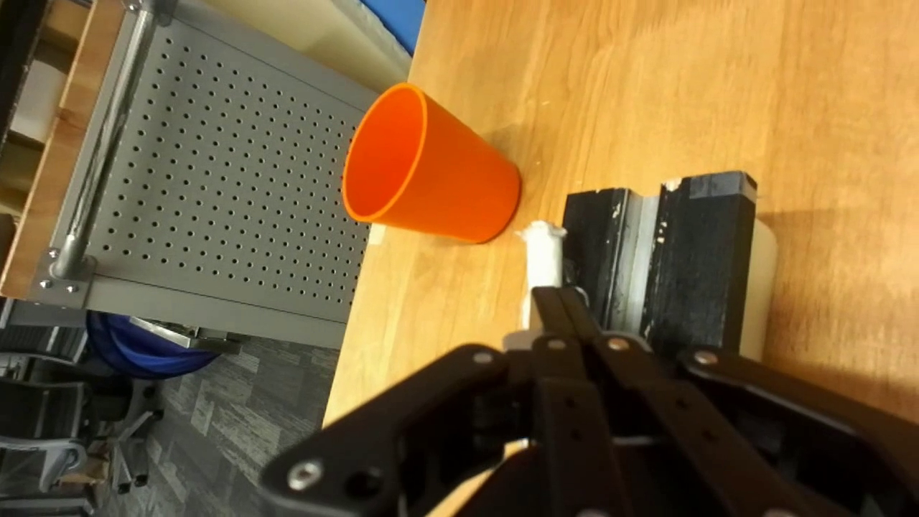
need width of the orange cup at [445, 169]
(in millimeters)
68 mm.
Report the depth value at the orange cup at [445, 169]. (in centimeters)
26.7 cm.
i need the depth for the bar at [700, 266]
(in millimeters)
161 mm.
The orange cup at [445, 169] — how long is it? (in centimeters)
10.4 cm.
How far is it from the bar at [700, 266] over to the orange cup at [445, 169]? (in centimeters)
14.2 cm.
